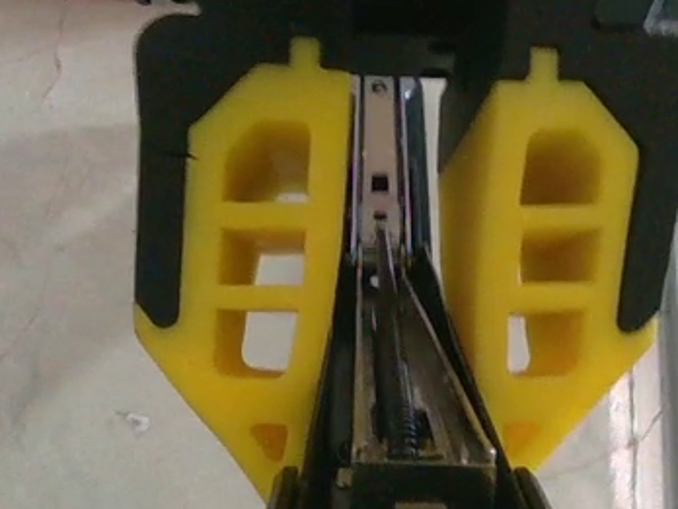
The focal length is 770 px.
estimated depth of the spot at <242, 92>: 9.4 centimeters
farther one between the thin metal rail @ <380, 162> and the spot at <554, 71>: the thin metal rail @ <380, 162>
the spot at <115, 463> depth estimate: 24.1 centimeters
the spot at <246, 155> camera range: 9.8 centimeters
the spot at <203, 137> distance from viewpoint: 9.5 centimeters
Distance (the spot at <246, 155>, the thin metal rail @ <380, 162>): 3.0 centimeters
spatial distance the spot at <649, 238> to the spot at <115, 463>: 19.3 centimeters
